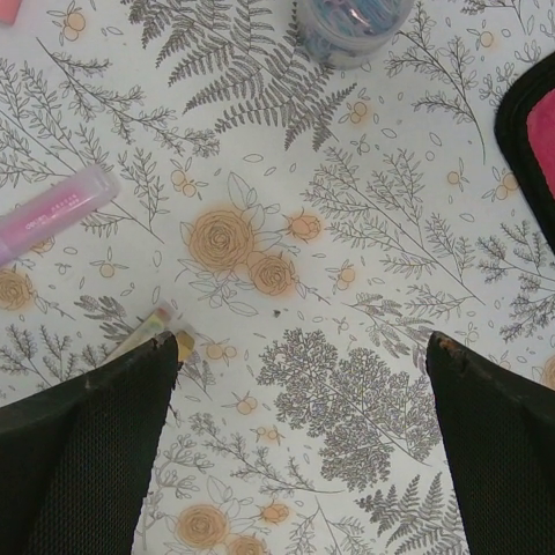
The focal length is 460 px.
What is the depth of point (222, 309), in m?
0.311
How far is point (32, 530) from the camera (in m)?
0.072
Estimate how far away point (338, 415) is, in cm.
33.7
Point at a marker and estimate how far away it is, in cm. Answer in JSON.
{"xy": [22, 226], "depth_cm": 27.1}
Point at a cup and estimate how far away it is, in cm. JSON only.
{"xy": [352, 23], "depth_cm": 23.9}
